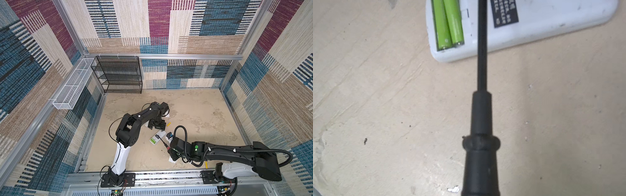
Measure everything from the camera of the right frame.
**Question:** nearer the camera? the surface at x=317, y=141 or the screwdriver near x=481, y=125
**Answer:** The screwdriver near x=481, y=125

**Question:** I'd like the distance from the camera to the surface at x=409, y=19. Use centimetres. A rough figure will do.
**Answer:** 20 centimetres

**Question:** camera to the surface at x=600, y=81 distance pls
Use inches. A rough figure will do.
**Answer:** 6 inches

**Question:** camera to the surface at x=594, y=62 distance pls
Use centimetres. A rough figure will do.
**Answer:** 15 centimetres

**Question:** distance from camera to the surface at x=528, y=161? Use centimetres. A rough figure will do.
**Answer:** 15 centimetres

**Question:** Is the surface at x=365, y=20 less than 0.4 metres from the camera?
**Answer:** Yes

